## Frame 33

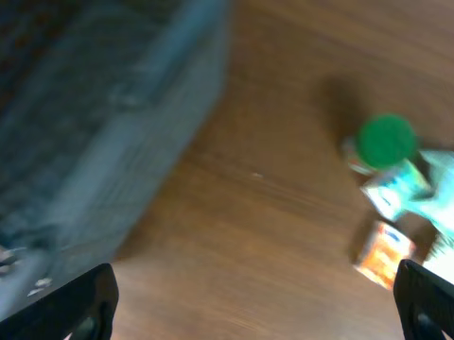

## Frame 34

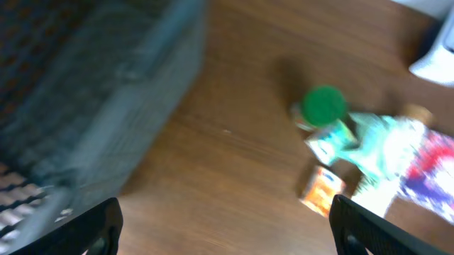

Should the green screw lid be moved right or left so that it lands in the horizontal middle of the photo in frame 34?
Left.
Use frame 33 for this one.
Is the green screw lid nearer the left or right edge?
Right.
